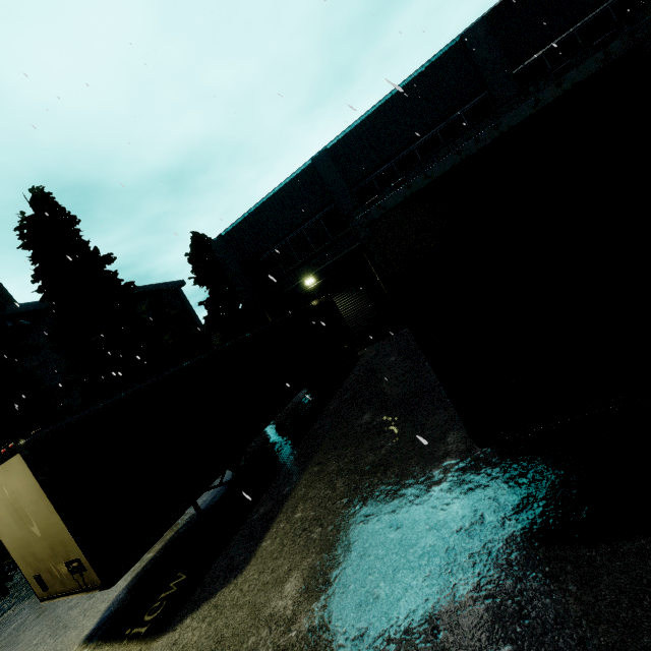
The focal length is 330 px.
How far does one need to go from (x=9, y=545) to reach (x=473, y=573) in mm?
7263

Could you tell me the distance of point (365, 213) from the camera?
9.73 feet

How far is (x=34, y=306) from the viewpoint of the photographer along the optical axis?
89.7ft

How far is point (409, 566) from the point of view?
12.2 ft

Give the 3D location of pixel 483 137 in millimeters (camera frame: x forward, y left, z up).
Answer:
(2537, -1233, 1463)

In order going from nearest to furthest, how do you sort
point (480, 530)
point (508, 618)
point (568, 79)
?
point (568, 79) → point (508, 618) → point (480, 530)

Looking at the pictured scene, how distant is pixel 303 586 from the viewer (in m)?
4.28

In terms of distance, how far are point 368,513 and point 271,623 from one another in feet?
5.96

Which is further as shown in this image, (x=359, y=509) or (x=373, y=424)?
(x=373, y=424)

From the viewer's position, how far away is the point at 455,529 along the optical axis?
384 cm

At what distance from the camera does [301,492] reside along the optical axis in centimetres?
668

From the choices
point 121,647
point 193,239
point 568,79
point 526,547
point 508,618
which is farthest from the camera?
point 193,239

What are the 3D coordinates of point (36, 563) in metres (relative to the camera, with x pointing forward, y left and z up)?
(5.30, 4.72, -3.87)

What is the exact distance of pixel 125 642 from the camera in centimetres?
521

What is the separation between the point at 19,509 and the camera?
505 cm

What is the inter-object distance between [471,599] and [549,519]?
1139mm

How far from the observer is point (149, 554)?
790cm

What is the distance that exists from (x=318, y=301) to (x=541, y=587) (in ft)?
43.4

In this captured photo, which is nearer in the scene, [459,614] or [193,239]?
[459,614]

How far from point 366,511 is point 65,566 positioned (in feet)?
15.4

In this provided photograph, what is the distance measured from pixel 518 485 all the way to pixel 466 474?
29.9 inches

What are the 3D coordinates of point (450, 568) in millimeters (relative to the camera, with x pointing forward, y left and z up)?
(3422, -1310, -2550)
